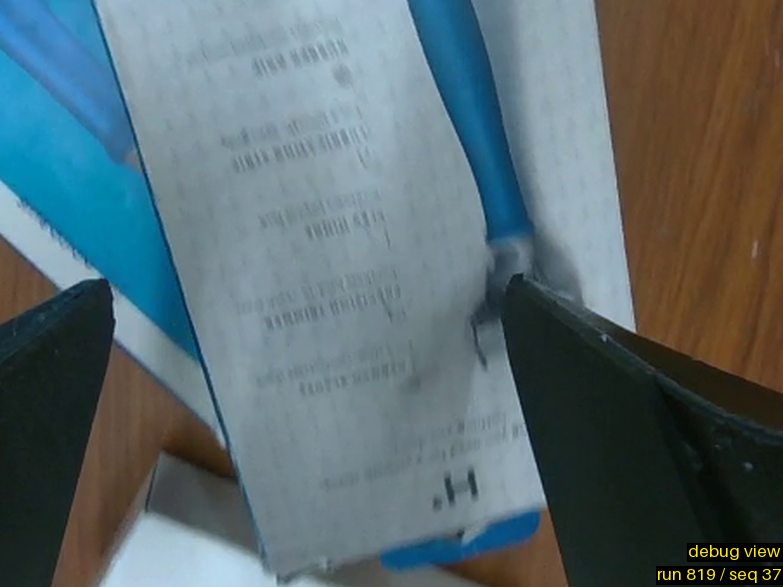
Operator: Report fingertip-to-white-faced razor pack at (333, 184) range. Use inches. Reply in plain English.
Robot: The fingertips are 1.1 inches from the white-faced razor pack at (333, 184).
